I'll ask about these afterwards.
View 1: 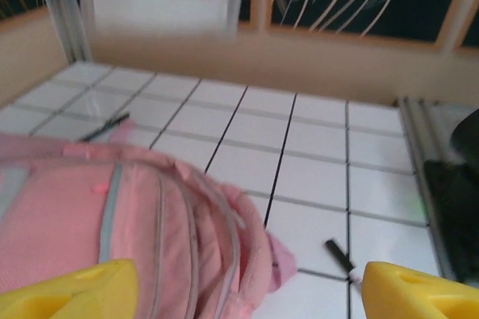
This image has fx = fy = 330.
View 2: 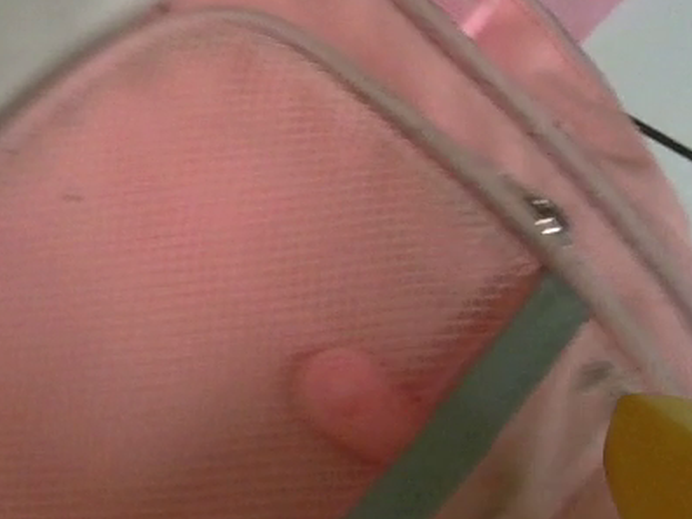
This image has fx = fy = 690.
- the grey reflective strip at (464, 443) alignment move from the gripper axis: right by 0.033 meters; down by 0.016 meters
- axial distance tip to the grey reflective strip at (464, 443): 0.012 meters
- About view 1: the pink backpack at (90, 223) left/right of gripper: left
